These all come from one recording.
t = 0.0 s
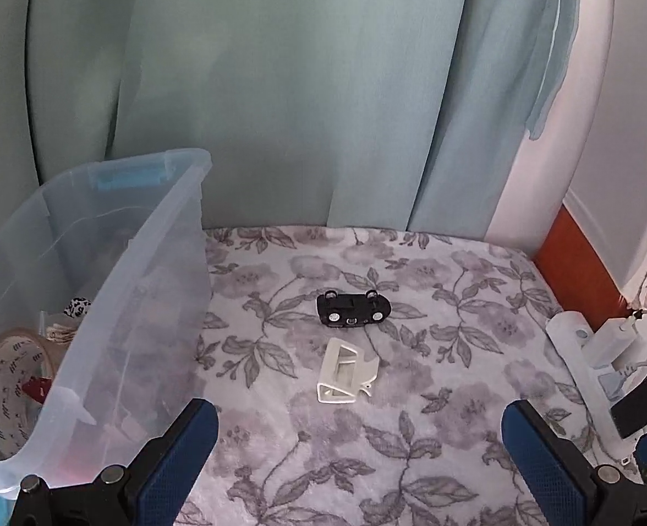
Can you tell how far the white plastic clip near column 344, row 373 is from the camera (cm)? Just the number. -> 26.6
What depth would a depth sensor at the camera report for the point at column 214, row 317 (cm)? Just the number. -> 33.7
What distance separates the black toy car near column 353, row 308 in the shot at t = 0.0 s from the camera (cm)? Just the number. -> 32.3
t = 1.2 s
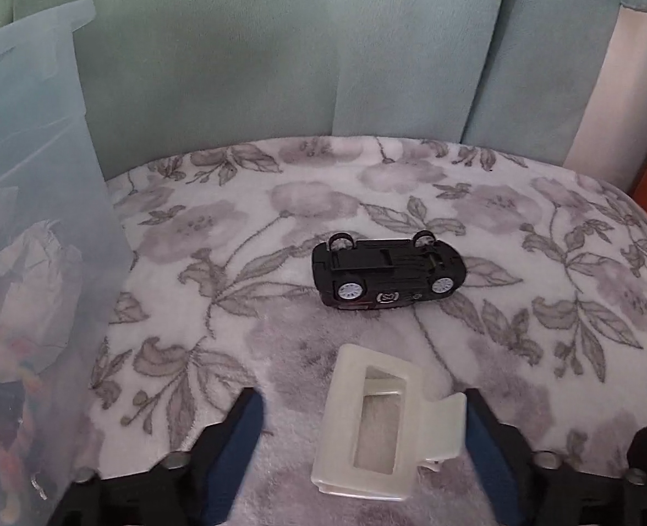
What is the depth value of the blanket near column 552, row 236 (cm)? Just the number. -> 19.5
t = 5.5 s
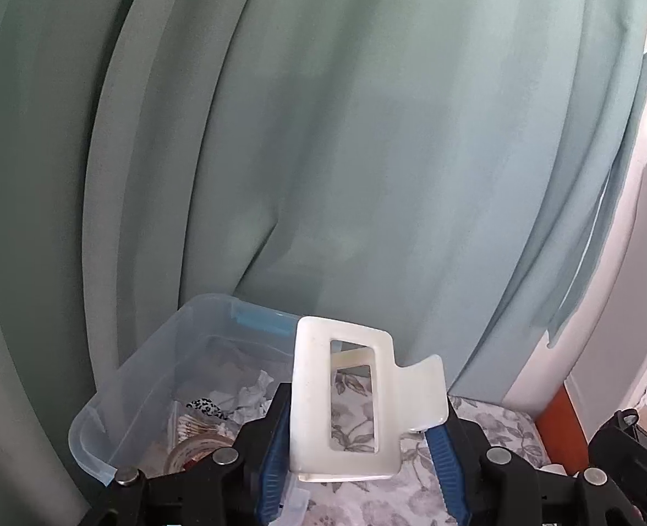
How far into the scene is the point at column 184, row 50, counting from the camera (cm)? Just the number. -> 28.9
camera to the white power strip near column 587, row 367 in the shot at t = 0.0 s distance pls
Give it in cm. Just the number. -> 25.4
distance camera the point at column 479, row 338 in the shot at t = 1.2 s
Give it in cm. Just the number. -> 14.4
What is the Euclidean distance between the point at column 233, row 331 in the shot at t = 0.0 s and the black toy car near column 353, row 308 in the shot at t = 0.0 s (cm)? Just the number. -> 12.1
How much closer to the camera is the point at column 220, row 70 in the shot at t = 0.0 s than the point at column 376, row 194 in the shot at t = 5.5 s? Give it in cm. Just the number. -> 12.2
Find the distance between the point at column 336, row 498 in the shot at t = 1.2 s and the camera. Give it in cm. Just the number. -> 10.0
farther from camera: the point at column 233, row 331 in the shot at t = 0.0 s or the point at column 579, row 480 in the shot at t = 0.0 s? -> point at column 233, row 331 in the shot at t = 0.0 s
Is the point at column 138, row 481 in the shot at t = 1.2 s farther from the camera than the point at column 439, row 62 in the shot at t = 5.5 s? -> no
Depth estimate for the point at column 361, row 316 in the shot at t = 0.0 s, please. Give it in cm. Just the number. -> 31.8
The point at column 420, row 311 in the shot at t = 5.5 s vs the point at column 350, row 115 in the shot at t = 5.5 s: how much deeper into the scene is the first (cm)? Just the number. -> 11.8
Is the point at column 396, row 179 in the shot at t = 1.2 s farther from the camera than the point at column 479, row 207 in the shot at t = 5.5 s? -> no
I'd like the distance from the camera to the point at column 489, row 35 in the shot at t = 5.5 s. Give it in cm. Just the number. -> 31.7
